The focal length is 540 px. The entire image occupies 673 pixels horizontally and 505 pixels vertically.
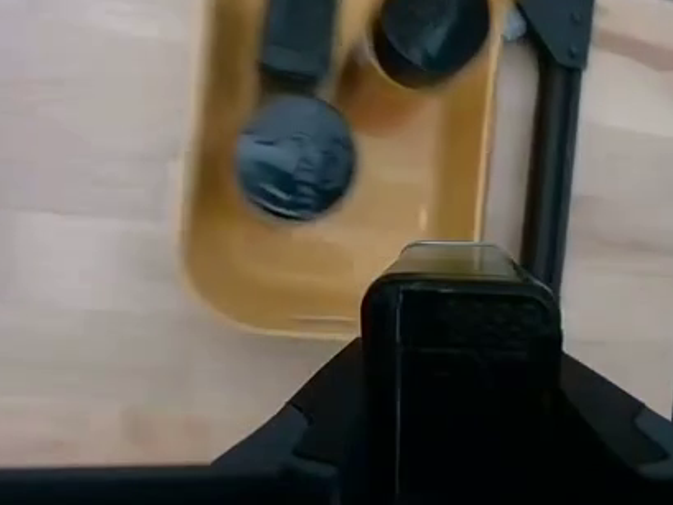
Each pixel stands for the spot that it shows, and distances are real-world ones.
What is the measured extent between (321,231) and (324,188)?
0.106m

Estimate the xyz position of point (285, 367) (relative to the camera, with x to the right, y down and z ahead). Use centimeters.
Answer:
(-2.8, 6.5, 30.5)

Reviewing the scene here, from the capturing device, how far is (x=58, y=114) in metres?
0.286

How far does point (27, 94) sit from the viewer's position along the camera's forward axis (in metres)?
0.284

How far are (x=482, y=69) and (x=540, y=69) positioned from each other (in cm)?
7.3

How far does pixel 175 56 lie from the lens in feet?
0.965

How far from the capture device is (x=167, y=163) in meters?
0.295

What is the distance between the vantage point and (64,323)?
28.8 cm

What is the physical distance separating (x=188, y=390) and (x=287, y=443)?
0.251 meters

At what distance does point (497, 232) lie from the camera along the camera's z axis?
12.77 inches

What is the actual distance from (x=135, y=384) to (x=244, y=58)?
18.1 cm

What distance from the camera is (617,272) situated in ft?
1.100

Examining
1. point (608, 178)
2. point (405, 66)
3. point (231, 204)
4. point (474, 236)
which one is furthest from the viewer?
point (608, 178)

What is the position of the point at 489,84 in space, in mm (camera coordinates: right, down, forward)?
(78, -86, 266)

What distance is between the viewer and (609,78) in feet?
1.089

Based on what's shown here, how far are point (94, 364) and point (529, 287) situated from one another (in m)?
0.269

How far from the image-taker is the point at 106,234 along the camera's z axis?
0.291 m

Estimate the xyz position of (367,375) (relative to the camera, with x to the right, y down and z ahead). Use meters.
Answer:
(0.005, 0.019, 0.082)

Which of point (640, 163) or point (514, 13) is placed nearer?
point (514, 13)

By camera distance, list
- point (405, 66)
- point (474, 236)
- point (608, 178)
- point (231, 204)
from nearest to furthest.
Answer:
point (405, 66), point (474, 236), point (231, 204), point (608, 178)

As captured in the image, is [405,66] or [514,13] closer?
[405,66]

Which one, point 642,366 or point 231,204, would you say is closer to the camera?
point 231,204

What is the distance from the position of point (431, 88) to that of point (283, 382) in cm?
18.1
